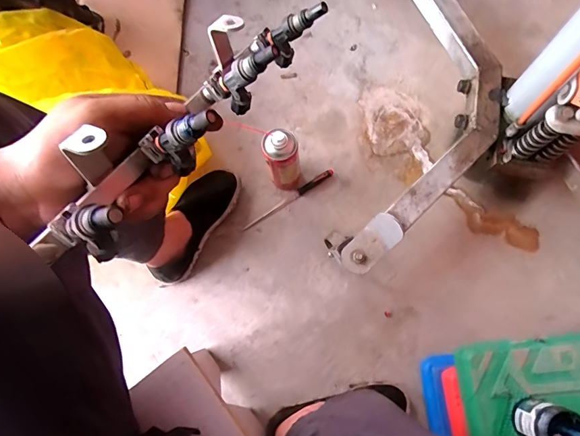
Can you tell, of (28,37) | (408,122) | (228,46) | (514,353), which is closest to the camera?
(228,46)

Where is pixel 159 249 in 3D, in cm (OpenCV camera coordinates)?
(-23.1, 5.7, 68.5)

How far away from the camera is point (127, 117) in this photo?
10.45 inches

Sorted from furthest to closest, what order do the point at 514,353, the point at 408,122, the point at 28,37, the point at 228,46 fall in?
the point at 408,122, the point at 28,37, the point at 514,353, the point at 228,46

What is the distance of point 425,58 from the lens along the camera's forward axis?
34.84 inches

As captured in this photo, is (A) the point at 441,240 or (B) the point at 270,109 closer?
(A) the point at 441,240

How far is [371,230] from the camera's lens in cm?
67.0

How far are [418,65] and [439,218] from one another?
0.38 metres

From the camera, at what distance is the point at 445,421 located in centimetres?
60.1

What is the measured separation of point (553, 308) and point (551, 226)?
0.567 feet

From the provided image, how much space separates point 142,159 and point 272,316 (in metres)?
0.53

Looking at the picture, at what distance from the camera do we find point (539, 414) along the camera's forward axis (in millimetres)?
446

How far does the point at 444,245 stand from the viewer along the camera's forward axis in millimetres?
766

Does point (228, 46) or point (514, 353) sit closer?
point (228, 46)

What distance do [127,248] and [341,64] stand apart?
61.7 cm

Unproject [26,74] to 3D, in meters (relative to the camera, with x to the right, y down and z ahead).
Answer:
(-0.468, -0.256, 0.709)

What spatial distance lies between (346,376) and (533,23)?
3.004 ft

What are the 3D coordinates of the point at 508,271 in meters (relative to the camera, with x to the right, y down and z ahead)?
(0.458, 0.112, 0.756)

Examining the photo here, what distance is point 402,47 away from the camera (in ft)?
2.93

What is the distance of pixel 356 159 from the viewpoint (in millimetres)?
825

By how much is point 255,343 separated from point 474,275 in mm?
469

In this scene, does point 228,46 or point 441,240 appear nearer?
point 228,46

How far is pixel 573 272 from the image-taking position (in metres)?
0.73
